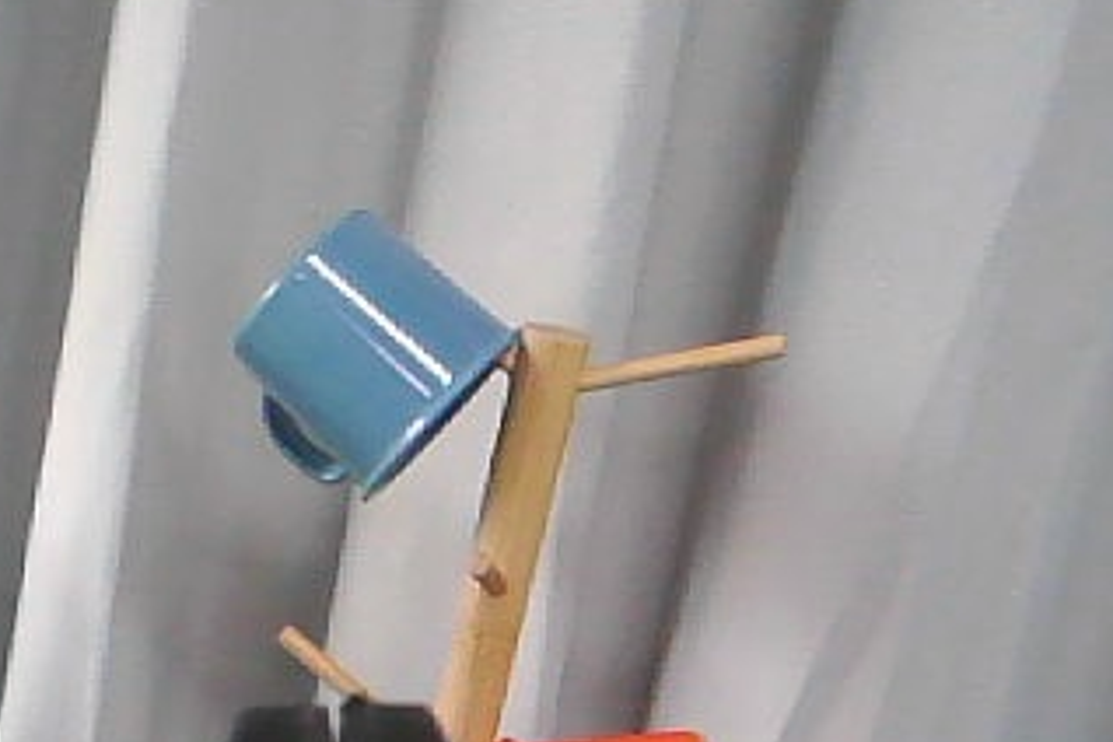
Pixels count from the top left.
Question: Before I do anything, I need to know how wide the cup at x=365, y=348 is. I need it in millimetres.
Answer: 71 millimetres.

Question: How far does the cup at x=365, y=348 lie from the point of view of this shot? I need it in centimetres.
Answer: 52.9 centimetres.

